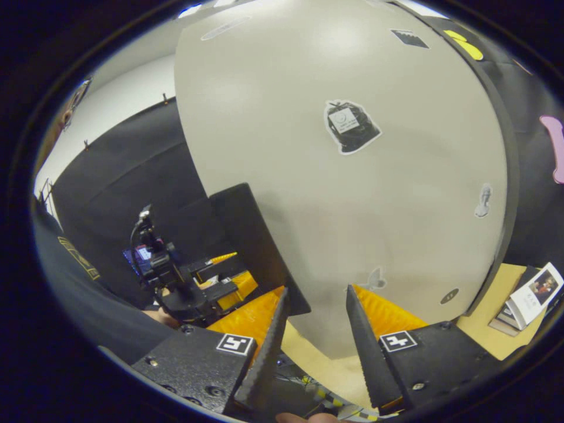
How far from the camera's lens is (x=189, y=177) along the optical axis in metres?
0.64

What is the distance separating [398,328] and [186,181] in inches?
28.76

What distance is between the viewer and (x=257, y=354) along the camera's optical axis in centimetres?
6.2

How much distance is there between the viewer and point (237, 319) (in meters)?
0.10

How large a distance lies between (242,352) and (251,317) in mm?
44

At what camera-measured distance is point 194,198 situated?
2.092 ft

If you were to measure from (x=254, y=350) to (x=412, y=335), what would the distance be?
0.07 metres

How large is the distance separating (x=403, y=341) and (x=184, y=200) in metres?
0.72

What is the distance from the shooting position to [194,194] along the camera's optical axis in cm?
63.8

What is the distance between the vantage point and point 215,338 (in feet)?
0.22

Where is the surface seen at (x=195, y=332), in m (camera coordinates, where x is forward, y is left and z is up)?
(0.070, 0.047, -0.068)

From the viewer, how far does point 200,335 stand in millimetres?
68

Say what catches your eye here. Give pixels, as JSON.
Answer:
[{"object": "black handle", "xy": [251, 247]}]

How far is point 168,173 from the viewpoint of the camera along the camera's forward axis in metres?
0.62

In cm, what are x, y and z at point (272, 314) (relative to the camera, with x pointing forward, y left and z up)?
(10.7, 0.9, -7.6)
